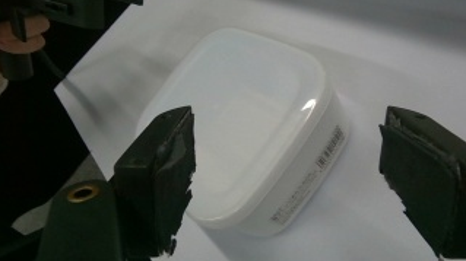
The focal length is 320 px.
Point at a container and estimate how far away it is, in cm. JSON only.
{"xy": [251, 117], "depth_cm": 18.0}
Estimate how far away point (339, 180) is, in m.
0.20
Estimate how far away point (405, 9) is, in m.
0.24
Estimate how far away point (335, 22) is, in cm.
27.0
